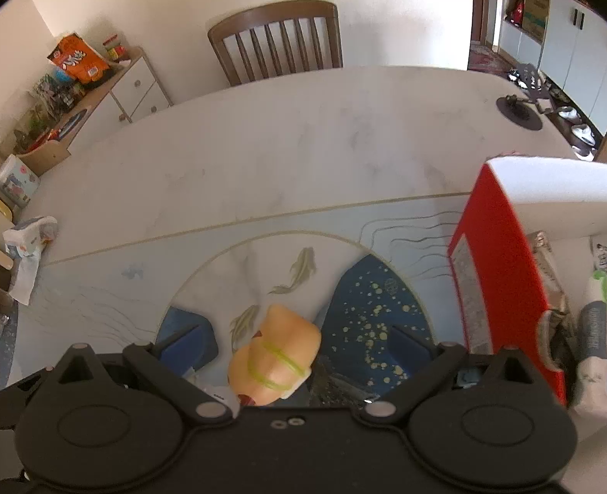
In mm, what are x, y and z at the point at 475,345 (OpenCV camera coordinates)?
(123, 68, 169)

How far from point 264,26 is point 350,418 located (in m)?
1.109

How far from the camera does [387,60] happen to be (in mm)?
928

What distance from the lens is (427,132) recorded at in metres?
0.302

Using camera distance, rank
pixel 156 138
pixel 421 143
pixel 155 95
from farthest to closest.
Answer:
pixel 155 95 > pixel 156 138 > pixel 421 143

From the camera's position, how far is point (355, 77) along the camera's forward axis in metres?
0.387

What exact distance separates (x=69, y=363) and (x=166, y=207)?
28.9 cm

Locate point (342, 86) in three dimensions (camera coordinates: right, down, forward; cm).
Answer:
(5.8, -23.8, 37.7)

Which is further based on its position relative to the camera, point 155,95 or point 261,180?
point 155,95

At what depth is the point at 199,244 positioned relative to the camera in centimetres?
27.9

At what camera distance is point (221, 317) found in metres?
0.235

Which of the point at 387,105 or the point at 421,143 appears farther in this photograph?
the point at 387,105

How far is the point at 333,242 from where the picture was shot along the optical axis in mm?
252

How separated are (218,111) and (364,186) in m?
0.275

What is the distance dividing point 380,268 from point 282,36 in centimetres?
99.0

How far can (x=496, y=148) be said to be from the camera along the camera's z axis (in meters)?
0.276

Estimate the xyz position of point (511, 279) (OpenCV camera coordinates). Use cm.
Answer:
(11.0, 1.6, 12.2)

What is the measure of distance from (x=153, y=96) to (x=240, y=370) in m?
1.128

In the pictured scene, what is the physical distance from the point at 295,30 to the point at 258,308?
1.001m

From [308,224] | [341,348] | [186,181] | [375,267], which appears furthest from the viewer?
[186,181]

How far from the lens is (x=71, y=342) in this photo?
248 mm

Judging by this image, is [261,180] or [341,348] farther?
[261,180]

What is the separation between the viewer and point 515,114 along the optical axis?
0.302 metres
